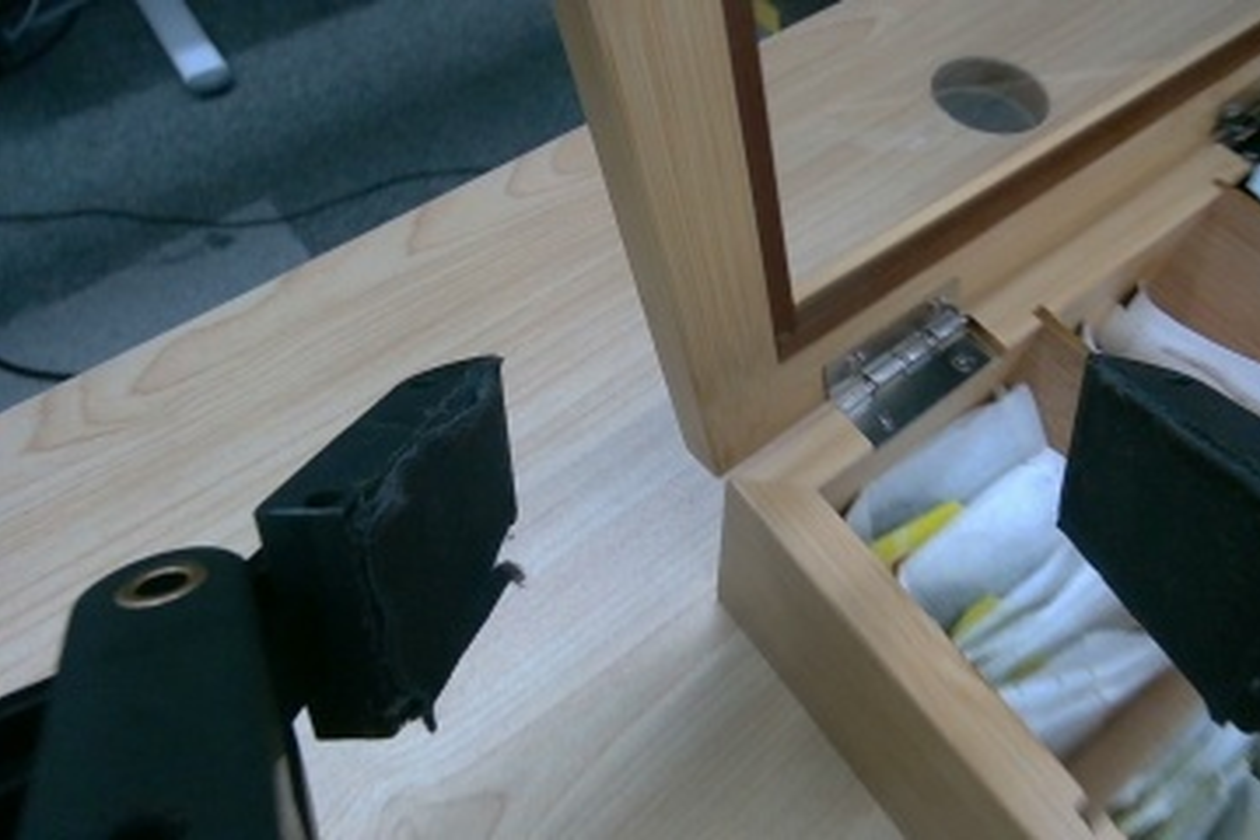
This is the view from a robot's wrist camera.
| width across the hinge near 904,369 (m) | 0.018 |
